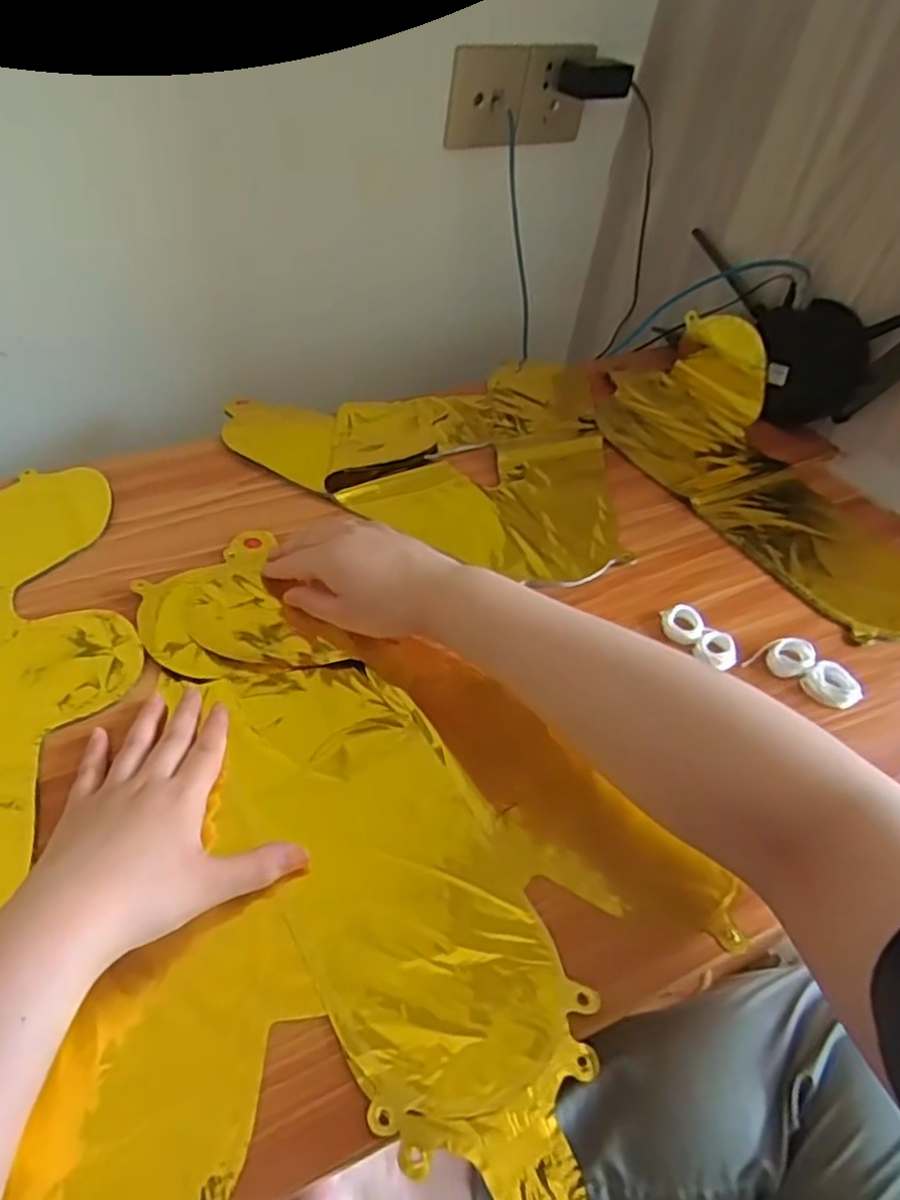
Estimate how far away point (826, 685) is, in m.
0.475
